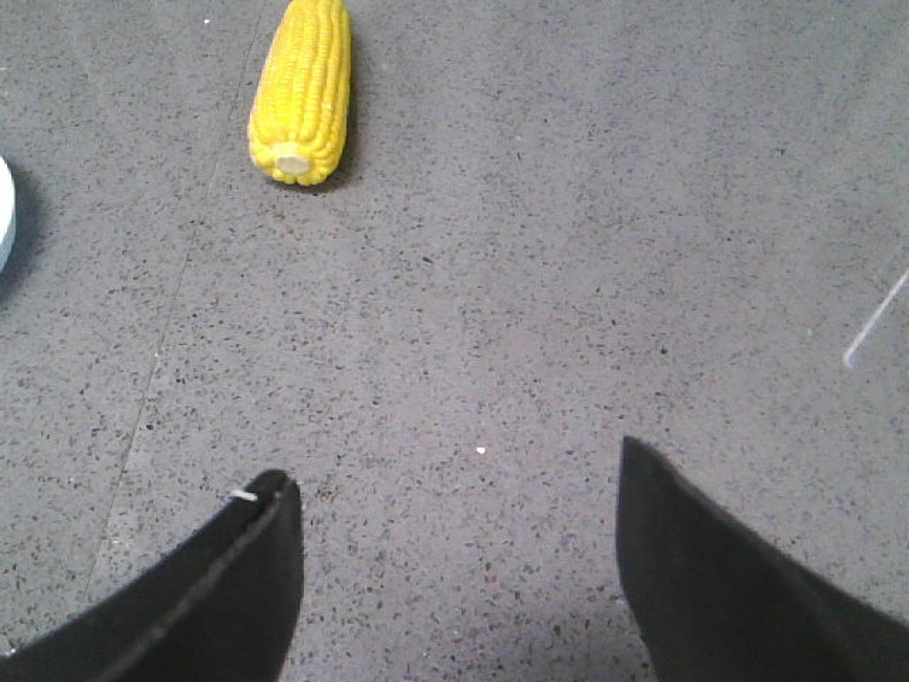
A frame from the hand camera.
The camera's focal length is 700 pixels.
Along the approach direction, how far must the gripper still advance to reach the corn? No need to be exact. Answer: 28 cm along the approach axis.
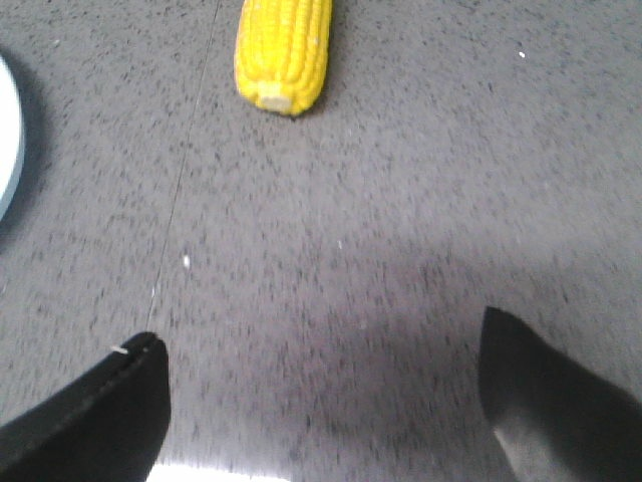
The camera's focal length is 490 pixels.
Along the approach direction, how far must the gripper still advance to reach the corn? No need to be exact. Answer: 19 cm along the approach axis.
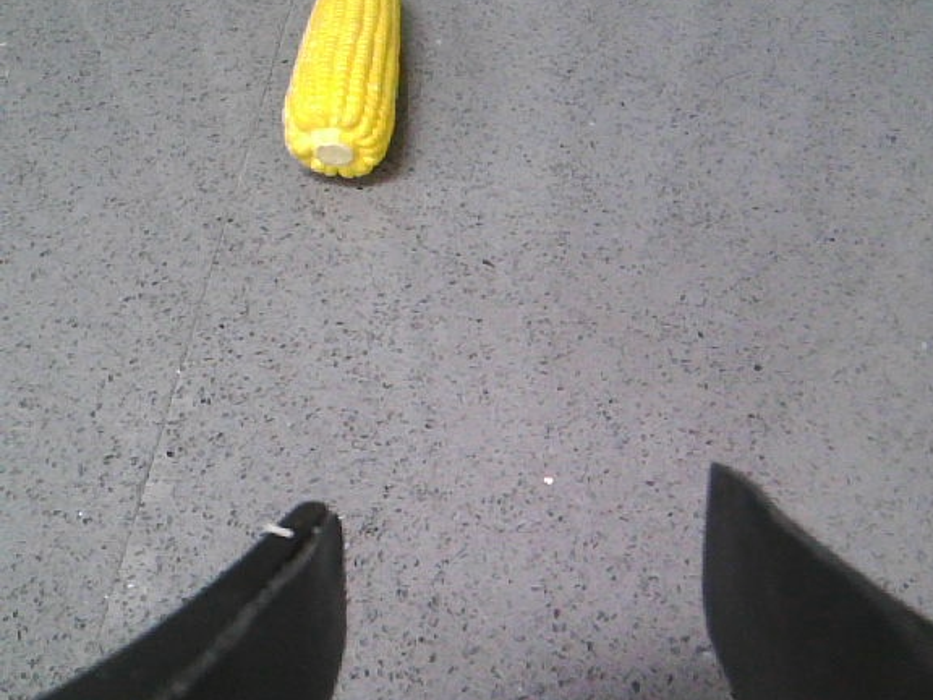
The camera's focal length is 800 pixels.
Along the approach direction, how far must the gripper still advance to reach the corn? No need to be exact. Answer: 28 cm along the approach axis.
